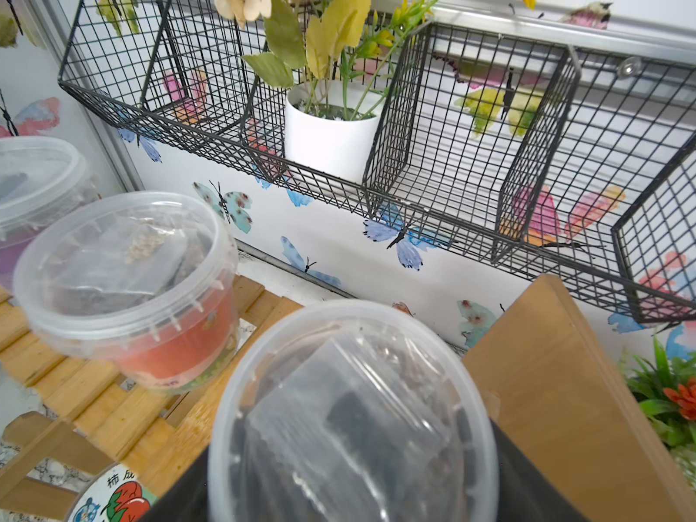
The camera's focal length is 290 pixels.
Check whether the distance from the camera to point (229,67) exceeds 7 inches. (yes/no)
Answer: Yes
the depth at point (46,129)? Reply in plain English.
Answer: 21 inches.
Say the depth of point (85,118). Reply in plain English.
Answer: 22 inches or so.
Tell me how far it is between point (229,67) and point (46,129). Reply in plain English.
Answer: My estimate is 17 inches.
